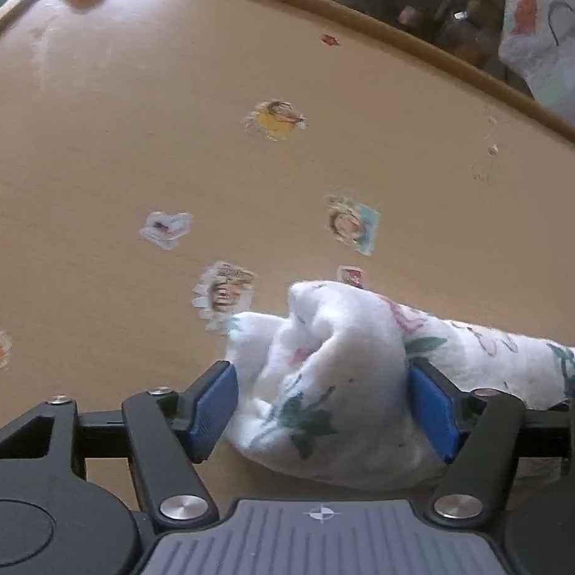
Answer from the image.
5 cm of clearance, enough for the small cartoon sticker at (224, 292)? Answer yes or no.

Yes

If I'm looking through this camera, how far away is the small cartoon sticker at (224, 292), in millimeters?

Approx. 180 mm

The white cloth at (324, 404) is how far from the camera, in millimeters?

Approx. 125 mm

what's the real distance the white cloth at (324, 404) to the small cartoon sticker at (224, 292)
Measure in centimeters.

Approx. 7 cm

